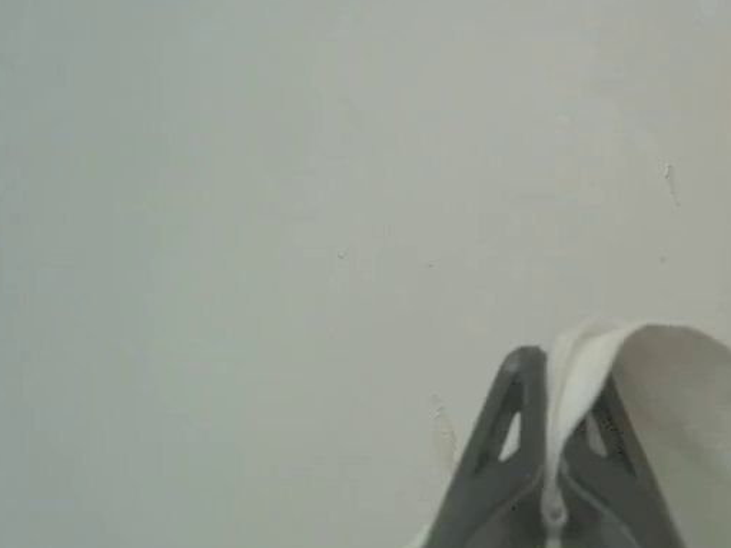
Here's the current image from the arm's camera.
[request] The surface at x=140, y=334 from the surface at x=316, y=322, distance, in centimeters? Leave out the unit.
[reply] 13.2
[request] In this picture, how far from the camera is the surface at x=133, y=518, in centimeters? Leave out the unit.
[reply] 58.2
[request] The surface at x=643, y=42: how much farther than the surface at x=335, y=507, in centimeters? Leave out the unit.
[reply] 16.6
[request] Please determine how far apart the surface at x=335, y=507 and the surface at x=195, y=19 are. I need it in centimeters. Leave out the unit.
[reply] 45.3
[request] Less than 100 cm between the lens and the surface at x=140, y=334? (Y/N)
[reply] Y
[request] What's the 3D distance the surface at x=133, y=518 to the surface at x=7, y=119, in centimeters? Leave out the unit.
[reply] 33.7
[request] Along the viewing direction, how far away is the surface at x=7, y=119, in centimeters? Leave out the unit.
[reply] 66.9
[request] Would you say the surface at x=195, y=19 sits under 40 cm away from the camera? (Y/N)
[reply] N
